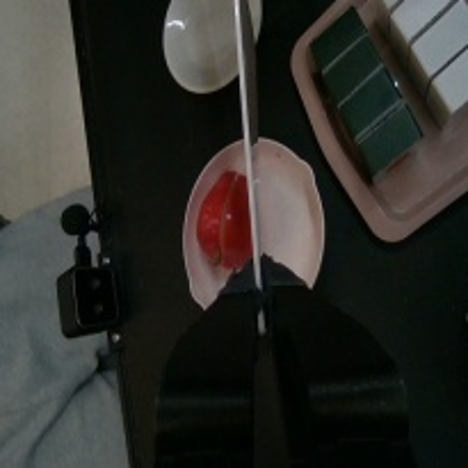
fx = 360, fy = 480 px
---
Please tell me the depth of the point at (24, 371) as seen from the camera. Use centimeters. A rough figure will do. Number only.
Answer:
54
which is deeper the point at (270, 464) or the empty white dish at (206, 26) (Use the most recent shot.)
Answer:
empty white dish at (206, 26)
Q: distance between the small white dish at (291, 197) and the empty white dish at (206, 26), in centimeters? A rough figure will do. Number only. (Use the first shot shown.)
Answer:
16
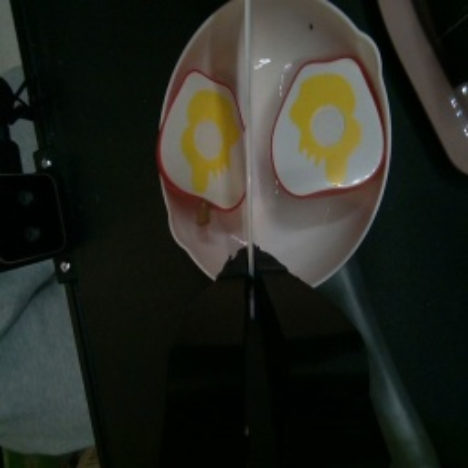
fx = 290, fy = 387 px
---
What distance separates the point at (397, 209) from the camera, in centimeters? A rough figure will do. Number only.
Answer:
16
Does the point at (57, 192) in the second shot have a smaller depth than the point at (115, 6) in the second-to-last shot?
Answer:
yep
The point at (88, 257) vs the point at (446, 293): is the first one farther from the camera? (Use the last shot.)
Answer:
yep
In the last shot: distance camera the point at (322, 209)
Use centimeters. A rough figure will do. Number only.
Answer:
16
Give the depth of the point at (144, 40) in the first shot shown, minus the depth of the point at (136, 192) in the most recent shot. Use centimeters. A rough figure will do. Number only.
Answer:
19
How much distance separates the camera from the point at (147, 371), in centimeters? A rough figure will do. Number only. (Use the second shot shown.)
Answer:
20
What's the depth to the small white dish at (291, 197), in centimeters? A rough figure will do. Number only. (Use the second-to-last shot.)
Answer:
30
